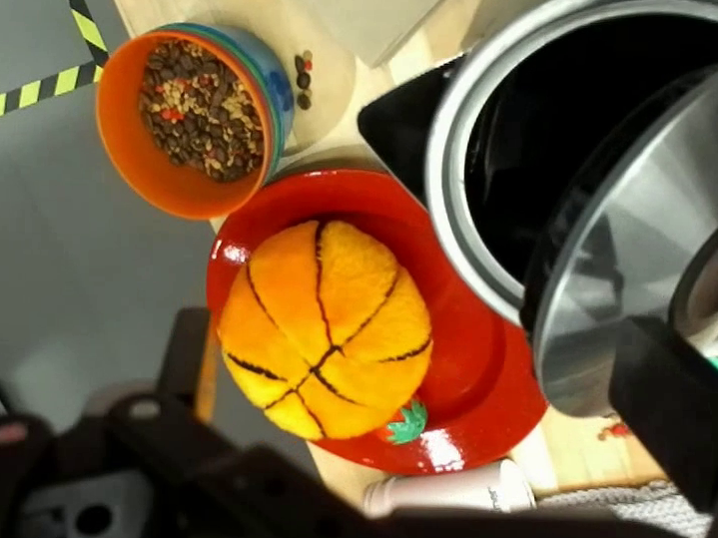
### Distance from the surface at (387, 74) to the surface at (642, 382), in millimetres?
332 mm

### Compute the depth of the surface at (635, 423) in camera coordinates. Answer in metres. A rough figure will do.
0.16 m

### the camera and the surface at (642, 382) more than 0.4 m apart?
No

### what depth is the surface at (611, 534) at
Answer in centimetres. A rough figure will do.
10 cm

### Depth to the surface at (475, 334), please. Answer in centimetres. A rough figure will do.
52 cm

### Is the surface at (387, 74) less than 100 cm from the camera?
Yes

